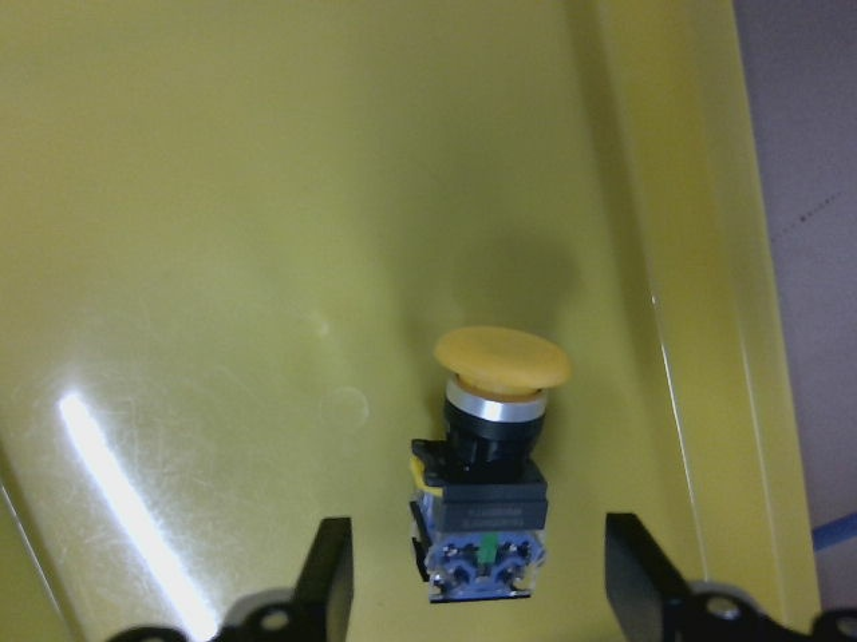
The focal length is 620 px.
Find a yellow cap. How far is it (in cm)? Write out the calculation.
Position in the image: (501, 361)
Opposite edges: (439, 361), (569, 361)
Size in the image = 569 - 439 = 130 px
True size: about 3.7 cm
Depth = focal length * true size / size in the image = 620 * 3.7 / 130 = 17.6 cm
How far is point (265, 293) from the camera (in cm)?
19.5
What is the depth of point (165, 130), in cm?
18.4
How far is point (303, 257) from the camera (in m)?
0.194
